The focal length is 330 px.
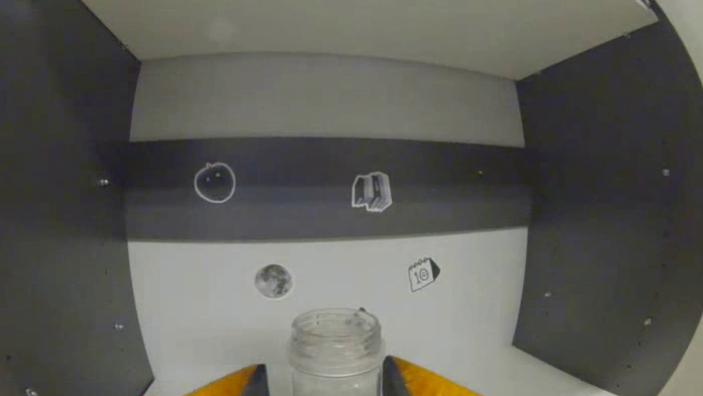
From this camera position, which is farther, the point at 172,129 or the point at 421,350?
the point at 421,350

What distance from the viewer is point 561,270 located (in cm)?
33.3

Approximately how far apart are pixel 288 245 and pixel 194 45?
267 millimetres

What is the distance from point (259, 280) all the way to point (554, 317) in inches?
14.56

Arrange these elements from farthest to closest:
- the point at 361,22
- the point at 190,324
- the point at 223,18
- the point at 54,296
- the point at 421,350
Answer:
the point at 421,350
the point at 190,324
the point at 361,22
the point at 223,18
the point at 54,296

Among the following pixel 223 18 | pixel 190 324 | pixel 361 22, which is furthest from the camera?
pixel 190 324

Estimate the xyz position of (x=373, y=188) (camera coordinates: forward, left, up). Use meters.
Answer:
(0.352, -0.024, 0.012)

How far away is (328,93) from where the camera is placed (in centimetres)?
34.0

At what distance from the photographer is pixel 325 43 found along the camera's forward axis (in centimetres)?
31.1

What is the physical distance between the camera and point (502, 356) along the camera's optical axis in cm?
38.3

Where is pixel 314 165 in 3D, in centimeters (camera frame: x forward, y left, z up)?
(33.7, 3.9, 3.9)

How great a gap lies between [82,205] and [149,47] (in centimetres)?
20.2

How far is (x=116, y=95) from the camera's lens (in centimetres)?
24.5

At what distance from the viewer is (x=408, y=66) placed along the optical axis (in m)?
0.363

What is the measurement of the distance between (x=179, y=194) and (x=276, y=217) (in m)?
0.107

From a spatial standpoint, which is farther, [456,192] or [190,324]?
[456,192]

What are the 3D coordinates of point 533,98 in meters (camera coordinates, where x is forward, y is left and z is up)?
(0.372, -0.251, 0.152)

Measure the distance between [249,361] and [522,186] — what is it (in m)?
0.429

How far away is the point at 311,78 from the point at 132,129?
0.211 metres

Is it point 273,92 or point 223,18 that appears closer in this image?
point 223,18

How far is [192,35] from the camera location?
0.258 meters

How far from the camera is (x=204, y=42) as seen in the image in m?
0.278

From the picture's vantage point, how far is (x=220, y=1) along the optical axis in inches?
8.14
